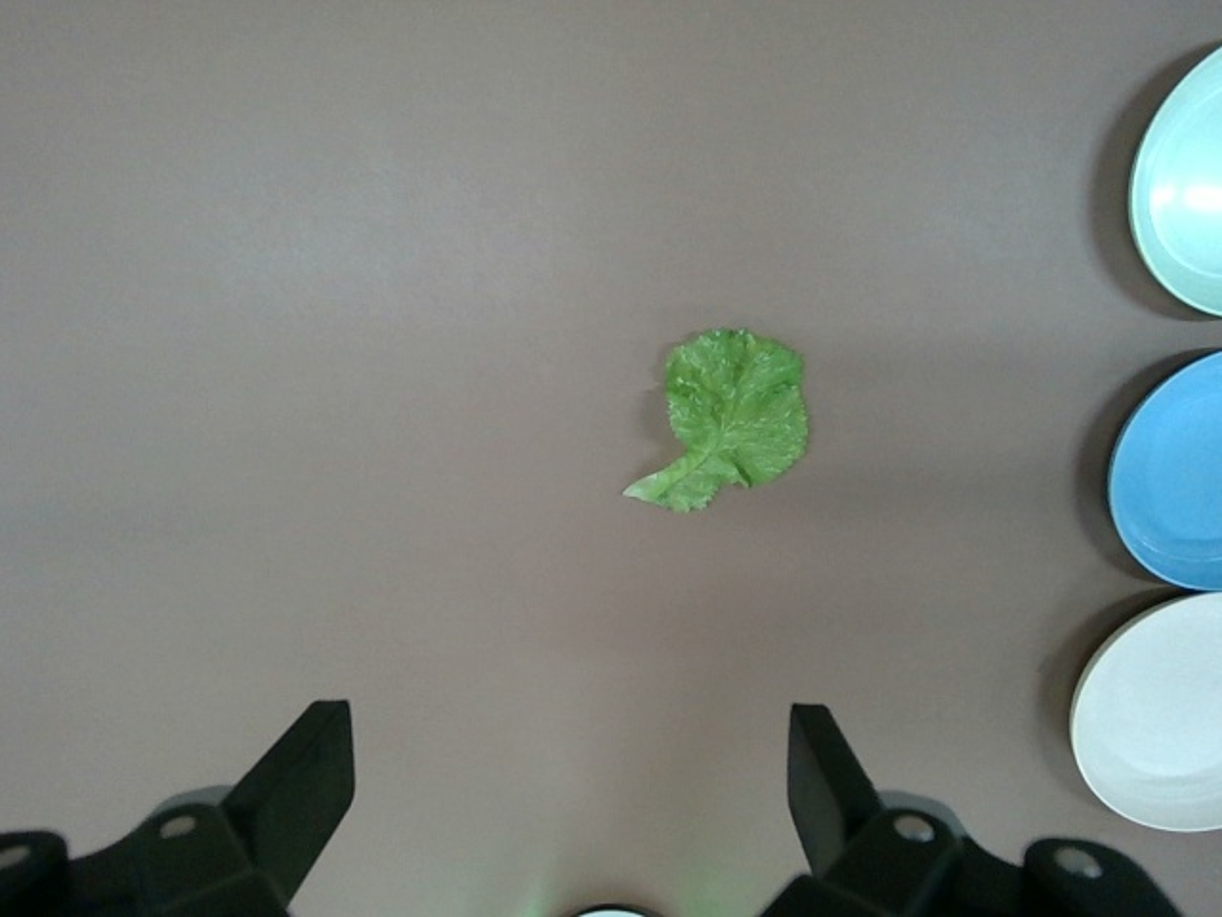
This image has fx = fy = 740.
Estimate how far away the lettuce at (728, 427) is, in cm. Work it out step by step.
Real span ≈ 14.3 cm
Edges: (703, 508), (758, 337)
Span in pixels = √((758 − 703)² + (508 − 337)²) = 180 px
Depth = focal length × real span ÷ span in pixels = 740 × 14.3 ÷ 180 = 58.8 cm
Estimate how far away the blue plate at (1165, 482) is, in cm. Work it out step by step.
Real span ≈ 16.3 cm
Edges: (1165, 381), (1165, 579)
Span in pixels = 579 − 381 = 198 px
Depth = focal length × real span ÷ span in pixels = 740 × 16.3 ÷ 198 = 60.9 cm
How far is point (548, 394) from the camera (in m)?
0.589
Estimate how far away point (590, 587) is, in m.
0.626
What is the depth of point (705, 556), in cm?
61.9
